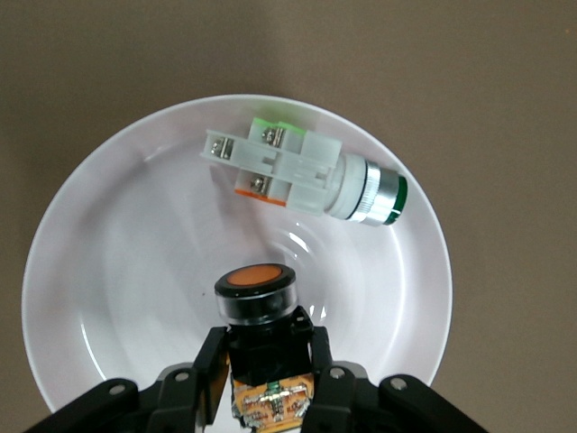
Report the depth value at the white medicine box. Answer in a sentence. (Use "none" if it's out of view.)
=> none
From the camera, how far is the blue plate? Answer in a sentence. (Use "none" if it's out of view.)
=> none
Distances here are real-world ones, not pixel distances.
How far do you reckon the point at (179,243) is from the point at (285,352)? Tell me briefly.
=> Roughly 0.067 m in a straight line.
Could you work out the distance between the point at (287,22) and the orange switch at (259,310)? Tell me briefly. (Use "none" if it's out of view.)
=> Approximately 0.126 m.
